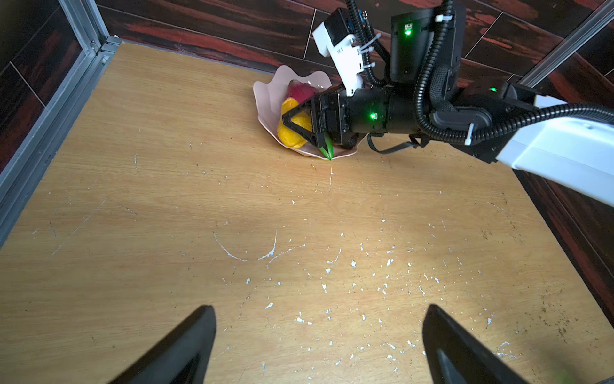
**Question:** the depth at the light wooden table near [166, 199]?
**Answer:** 0.337 metres

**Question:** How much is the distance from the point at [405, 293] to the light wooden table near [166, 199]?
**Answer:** 0.427 metres

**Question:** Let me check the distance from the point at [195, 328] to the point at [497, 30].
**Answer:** 0.839 metres

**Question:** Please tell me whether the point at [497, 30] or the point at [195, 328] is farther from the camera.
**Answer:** The point at [497, 30]

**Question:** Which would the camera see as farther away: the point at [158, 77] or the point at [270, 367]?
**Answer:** The point at [158, 77]

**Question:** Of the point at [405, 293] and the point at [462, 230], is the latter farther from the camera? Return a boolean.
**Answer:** True

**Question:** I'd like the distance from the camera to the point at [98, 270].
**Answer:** 0.272 metres

